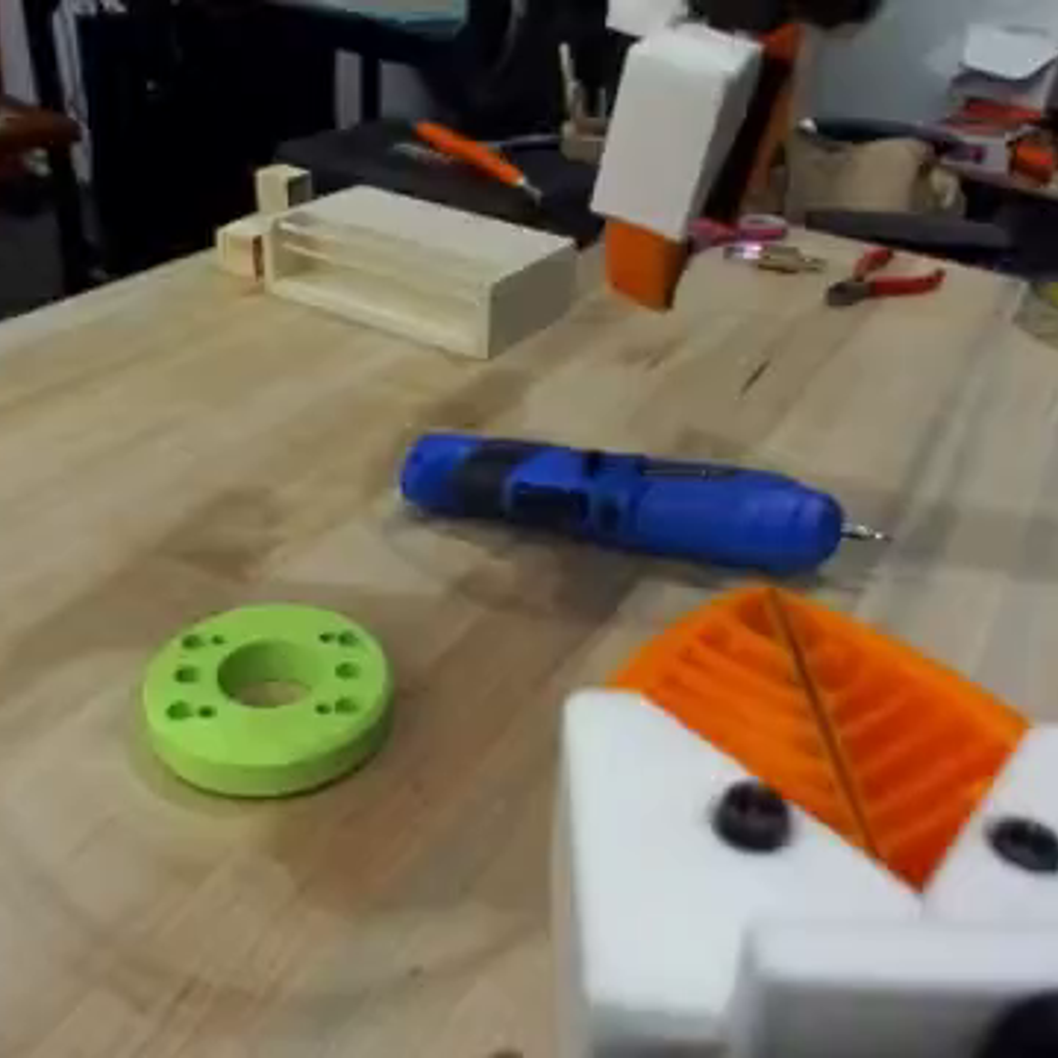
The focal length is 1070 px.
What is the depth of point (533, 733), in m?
0.40
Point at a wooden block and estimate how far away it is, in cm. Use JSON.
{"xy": [448, 277], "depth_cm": 67.0}
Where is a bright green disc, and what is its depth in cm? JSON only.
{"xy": [271, 677], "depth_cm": 40.9}
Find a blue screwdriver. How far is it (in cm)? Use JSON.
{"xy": [703, 512], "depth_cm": 47.8}
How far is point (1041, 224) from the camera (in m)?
1.93
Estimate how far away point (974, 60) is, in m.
2.13
